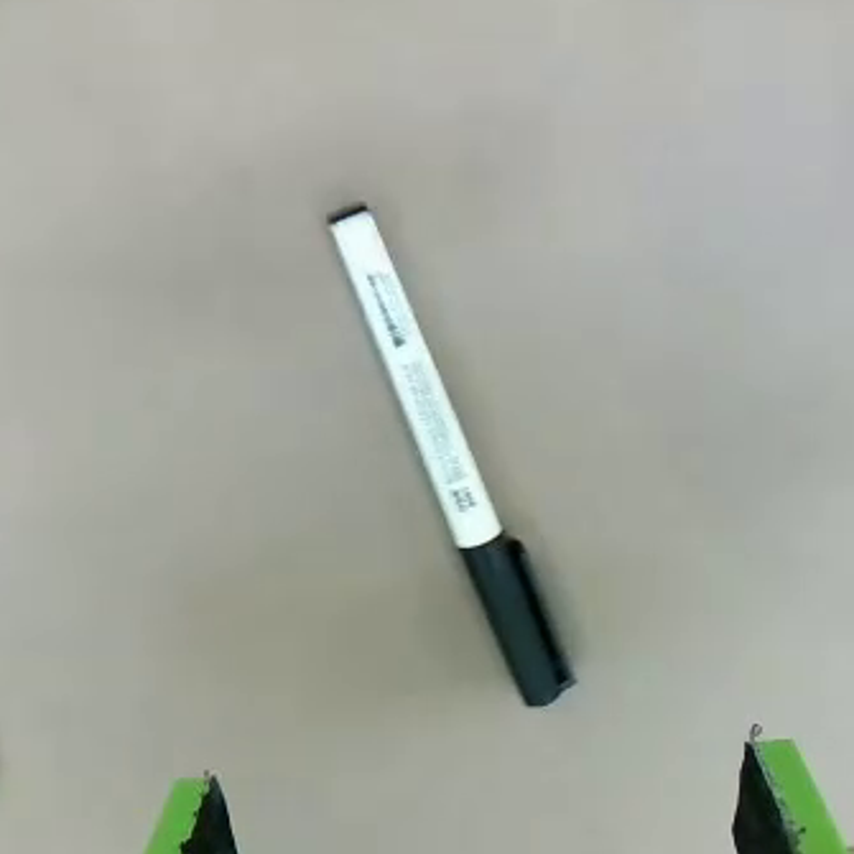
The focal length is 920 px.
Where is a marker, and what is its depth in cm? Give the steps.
Location: (495, 557)
Endpoints: (346, 209), (555, 699)
Apparent span = √((555 − 346)² + (699 − 209)²) = 533 px
Physical span ≈ 13.6 cm
Distance = focal length × physical span / apparent span = 920 × 13.6 / 533 = 23.5 cm
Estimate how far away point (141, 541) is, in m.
0.238
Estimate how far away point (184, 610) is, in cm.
24.4
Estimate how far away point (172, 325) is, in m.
0.220
